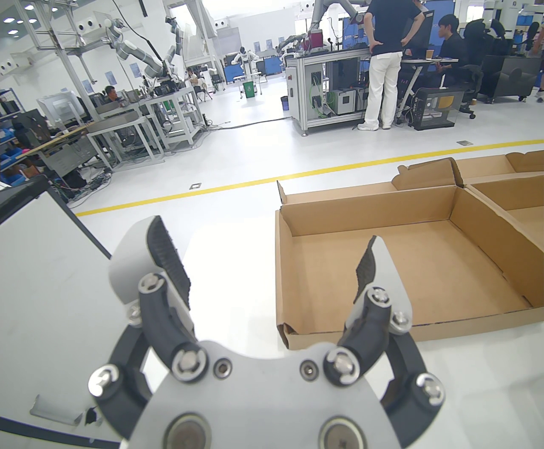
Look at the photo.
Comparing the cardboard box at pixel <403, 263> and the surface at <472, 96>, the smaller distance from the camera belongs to the cardboard box at pixel <403, 263>.
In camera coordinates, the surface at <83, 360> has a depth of 37.1cm.
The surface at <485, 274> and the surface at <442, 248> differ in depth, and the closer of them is the surface at <485, 274>.
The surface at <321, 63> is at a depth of 247.4cm.
